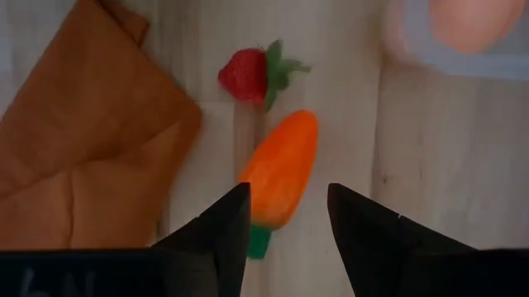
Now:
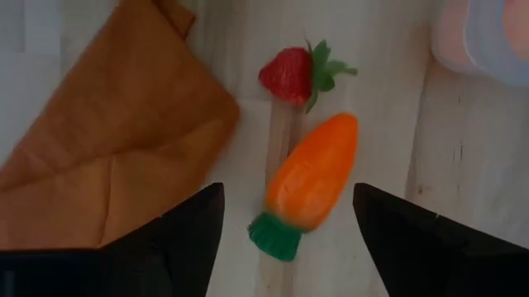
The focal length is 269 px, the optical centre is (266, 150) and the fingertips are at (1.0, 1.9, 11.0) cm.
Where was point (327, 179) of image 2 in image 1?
[290, 176]
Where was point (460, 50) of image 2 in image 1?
[401, 46]
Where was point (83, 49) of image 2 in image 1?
[36, 64]
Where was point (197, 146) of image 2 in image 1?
[160, 152]
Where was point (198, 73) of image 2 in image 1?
[157, 79]
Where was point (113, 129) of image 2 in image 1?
[74, 142]
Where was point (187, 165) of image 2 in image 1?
[150, 172]
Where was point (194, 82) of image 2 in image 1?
[153, 89]
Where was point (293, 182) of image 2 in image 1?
[257, 181]
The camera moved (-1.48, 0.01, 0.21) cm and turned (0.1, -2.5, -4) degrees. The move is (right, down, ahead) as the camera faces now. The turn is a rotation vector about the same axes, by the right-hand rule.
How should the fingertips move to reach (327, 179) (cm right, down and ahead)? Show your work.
In image 1: (290, 176)
Lens distortion: small
Corrected for the turn = (290, 176) rotated by (-0.1, 2.5, 4) degrees = (300, 179)
Shift in x = 300 - 327 = -27 px
Pixels from centre = 300 - 266 = 34 px
Depth = (focal length · move right - pixels from centre · move ahead) / shift = (269 · (-1.48) - 34 · 0.21) / (-27) = (-398.12 - 7.14) / (-27) = -405.26 / (-27) = 15.0 cm
Right of the camera = (x - centre x) · depth / focal length = (327 - 266) · 15.0 / 269 = 3.4 cm
Down from the camera = (y - centre y) · depth / focal length = (179 - 150) · 15.0 / 269 = 1.6 cm
From the fingertips = (right, down, depth) - fingertips = (3.4, 1.6, 15.0) - (1.0, 1.9, 11.0) = (2.4, -0.3, 4.0) cm
Would the fingertips close on that exact spot? no
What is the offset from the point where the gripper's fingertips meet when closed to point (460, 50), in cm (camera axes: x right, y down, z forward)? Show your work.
In image 1: (401, 46)
Lens distortion: small
Corrected for the turn = (401, 46) rotated by (-0.1, 2.5, 4) degrees = (423, 54)
Shift in x = 423 - 460 = -37 px
Pixels from centre = 423 - 266 = 157 px
Depth = (focal length · move right - pixels from centre · move ahead) / shift = (269 · (-1.48) - 157 · 0.21) / (-37) = (-398.12 - 32.97) / (-37) = -431.09 / (-37) = 11.7 cm
Right of the camera ≈ 8.6 cm
Down from the camera ≈ -4.4 cm
From the fingertips = (right, down, depth) - fingertips = (8.6, -4.4, 11.7) - (1.0, 1.9, 11.0) = (7.6, -6.3, 0.7) cm
Would the fingertips close on that exact spot? no
